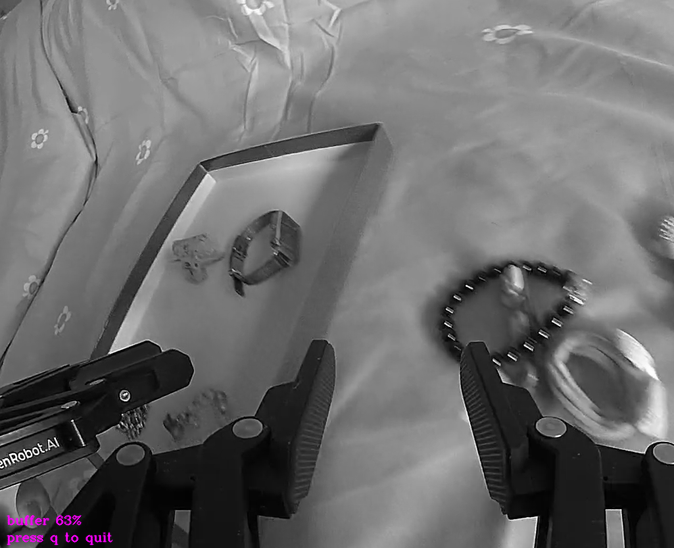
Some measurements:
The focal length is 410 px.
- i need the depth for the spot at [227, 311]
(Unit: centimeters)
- About 27.5 centimetres
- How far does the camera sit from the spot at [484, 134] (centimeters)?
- About 23.6 centimetres
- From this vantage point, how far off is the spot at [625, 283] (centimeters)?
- About 14.5 centimetres
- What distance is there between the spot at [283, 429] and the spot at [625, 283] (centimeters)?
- About 15.3 centimetres
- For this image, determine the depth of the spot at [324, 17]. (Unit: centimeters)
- About 41.7 centimetres
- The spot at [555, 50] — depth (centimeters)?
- About 23.8 centimetres
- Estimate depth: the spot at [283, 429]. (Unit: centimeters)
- About 8.4 centimetres
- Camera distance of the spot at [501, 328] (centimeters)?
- About 17.0 centimetres
